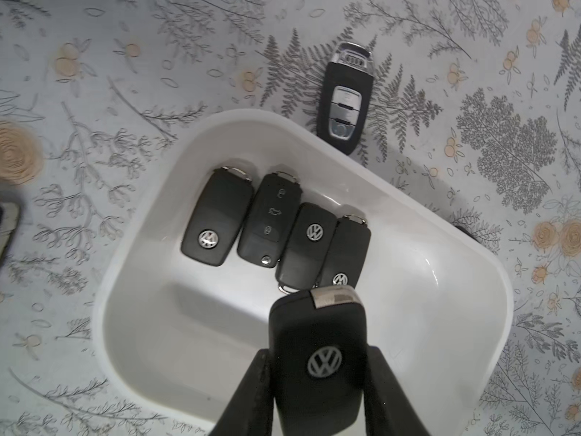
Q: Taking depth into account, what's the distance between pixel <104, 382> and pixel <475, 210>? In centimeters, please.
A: 34.1 cm
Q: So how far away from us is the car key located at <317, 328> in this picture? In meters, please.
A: 0.075 m
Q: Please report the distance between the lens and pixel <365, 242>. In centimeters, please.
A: 19.3 cm
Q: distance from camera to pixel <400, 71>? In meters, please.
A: 0.202 m
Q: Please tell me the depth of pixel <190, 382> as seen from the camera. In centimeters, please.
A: 15.9 cm
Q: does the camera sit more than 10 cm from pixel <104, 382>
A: yes
